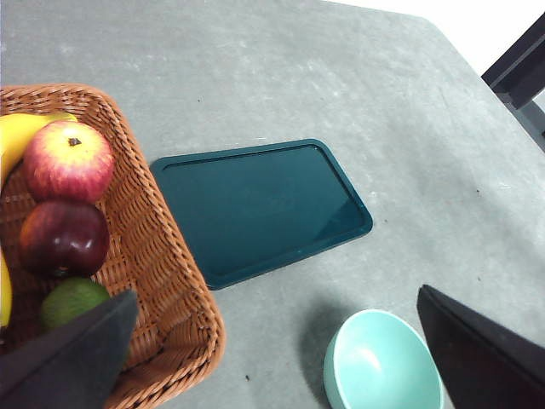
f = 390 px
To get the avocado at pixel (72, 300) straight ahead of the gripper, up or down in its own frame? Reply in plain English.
To aim directly at the avocado at pixel (72, 300), the end effector must shift, in its own frame, down.
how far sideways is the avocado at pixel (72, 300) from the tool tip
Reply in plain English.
The lateral shift required before the jaws line up with the avocado at pixel (72, 300) is 14.6 cm left.
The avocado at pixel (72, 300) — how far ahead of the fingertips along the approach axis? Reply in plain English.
The avocado at pixel (72, 300) lies ahead of the gripper tips, along the gripper axis, by 12.8 cm.
